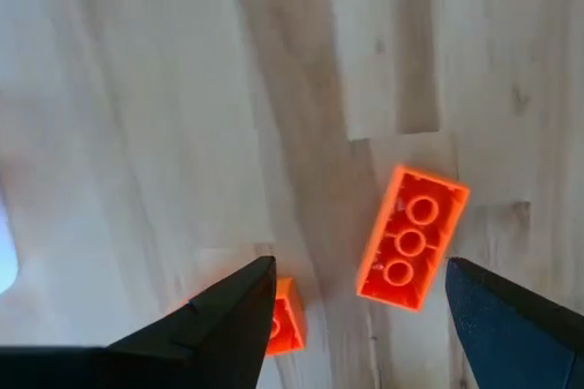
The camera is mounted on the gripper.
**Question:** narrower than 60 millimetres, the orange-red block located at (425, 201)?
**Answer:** yes

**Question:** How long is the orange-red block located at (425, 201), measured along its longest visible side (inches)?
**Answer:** 2.5 inches

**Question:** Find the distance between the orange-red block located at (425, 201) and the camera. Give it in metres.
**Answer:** 0.170 metres

